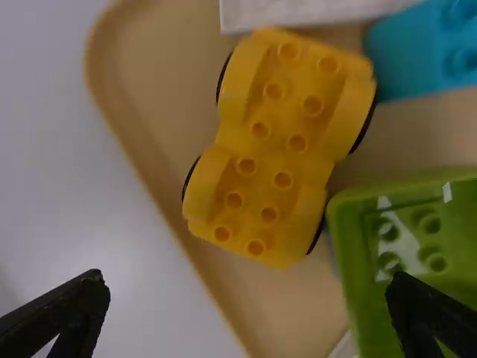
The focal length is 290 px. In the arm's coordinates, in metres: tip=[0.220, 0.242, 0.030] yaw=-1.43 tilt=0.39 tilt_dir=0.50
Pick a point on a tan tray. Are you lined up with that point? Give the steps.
Tan tray: pixel (161, 81)
Going straight down, the gripper lands at: (256, 256)
Offset right in the image ≈ -0.051 m
Offset up in the image ≈ 0.081 m
Image right, in the arm's axes = (cos(yaw), sin(yaw)) = (cos(-1.43), sin(-1.43)) = (0.140, -0.990)
Image up, in the arm's axes = (-sin(yaw), cos(yaw)) = (0.990, 0.140)
Move = offset right · image right + offset up · image up = -0.051 · (0.140, -0.990) + 0.081 · (0.990, 0.140) = (0.073, 0.062) m
Goal = tip + move = (0.220, 0.242) + (0.073, 0.062) = (0.293, 0.304) m
Distance to move = √(0.073² + 0.062²) = 0.096 m
Lined up (within 0.02 m)? 0.096 ≥ 0.02, so no
